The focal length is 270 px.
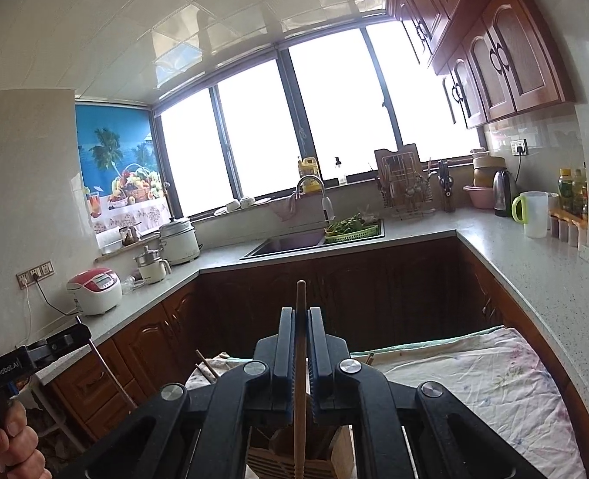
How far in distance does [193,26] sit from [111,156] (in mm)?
1170

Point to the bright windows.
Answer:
(335, 120)

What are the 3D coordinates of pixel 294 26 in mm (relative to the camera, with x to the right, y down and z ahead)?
(-5, -1589, 1535)

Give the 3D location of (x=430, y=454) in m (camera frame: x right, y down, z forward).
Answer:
(0.035, 0.055, 0.045)

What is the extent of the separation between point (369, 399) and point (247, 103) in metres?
2.269

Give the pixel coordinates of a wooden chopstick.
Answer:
(301, 400)

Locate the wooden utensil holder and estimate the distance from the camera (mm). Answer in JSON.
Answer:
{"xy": [335, 470], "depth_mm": 219}

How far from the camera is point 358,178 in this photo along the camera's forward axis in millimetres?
1788

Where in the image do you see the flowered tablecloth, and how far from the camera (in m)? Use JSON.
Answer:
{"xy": [487, 387], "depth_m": 0.330}

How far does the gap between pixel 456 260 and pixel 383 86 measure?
1.322 meters

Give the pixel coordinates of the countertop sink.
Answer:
[287, 243]

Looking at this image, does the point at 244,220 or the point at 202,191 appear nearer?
the point at 244,220

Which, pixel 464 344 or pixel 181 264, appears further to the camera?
pixel 181 264

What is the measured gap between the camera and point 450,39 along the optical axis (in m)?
0.815

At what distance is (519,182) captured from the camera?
3.576 feet

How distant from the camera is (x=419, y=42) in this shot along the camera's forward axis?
1.152 meters

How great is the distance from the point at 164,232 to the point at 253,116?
1.139m

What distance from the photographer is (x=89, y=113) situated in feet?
4.763

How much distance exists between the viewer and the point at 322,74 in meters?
1.746

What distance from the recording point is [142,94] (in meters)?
1.897

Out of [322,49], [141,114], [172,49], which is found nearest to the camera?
[172,49]

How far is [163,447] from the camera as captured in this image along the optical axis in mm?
44
